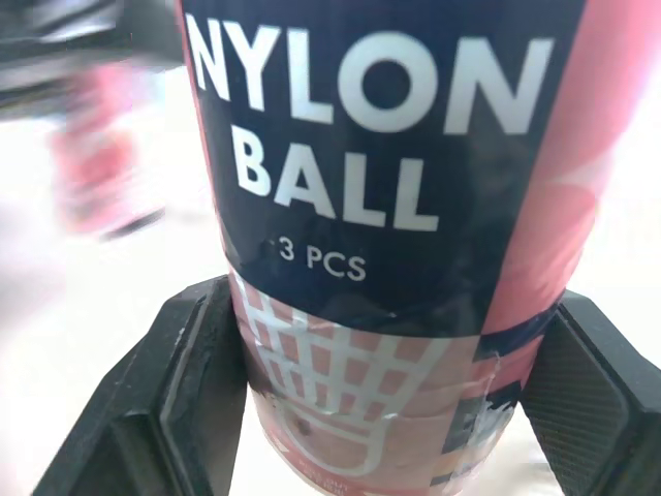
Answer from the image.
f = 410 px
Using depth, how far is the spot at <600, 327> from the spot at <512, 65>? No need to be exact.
My estimate is 5 centimeters.
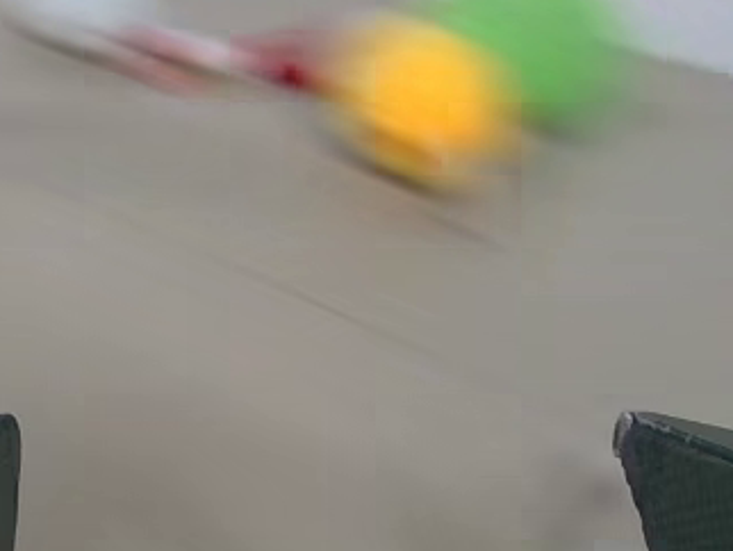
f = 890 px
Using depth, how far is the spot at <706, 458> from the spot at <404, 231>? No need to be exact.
My estimate is 25 centimeters.
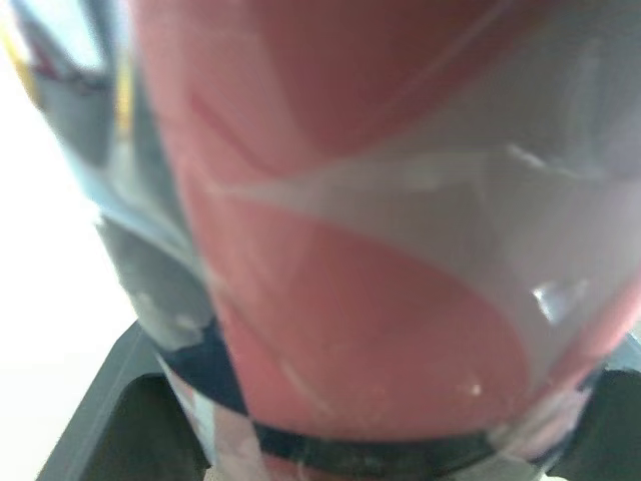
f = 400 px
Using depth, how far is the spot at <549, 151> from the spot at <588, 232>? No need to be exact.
My estimate is 2 centimeters.
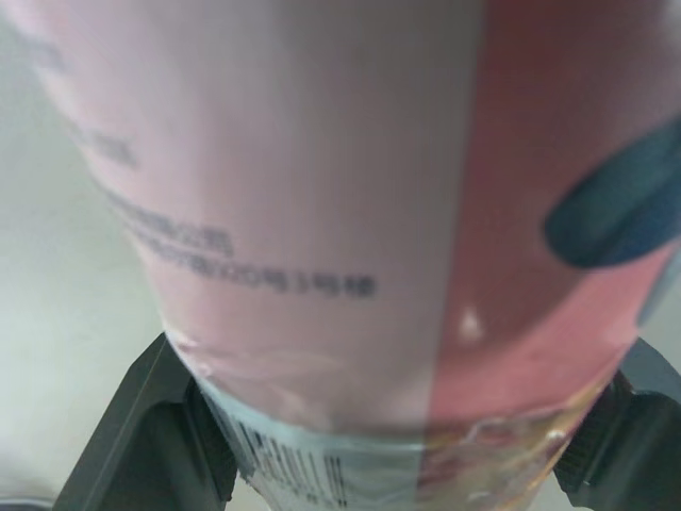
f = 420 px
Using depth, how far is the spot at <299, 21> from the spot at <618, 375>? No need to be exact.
My estimate is 6 centimeters.
